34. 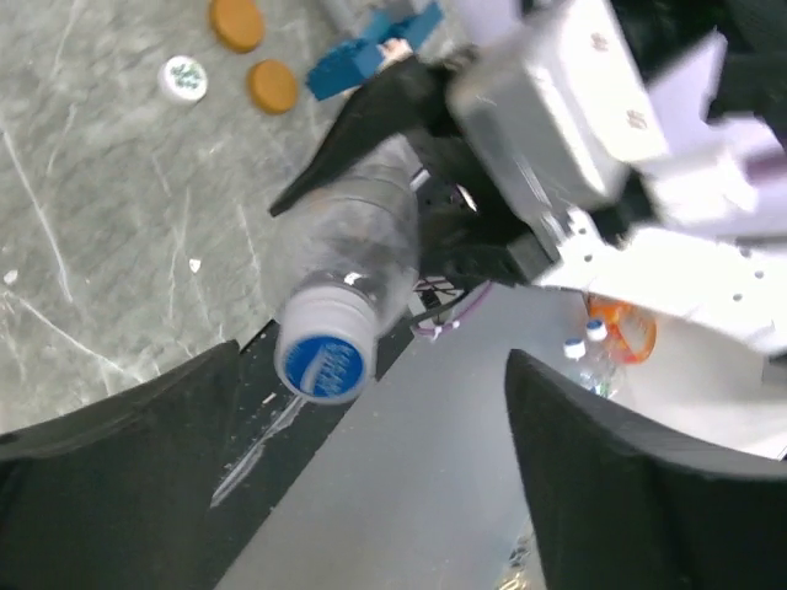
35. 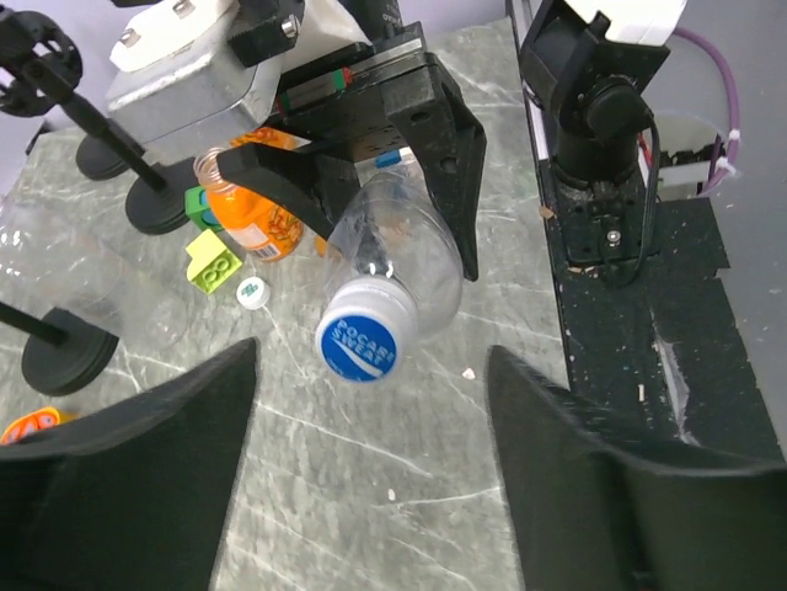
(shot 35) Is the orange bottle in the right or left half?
left
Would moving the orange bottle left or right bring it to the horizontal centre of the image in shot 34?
left
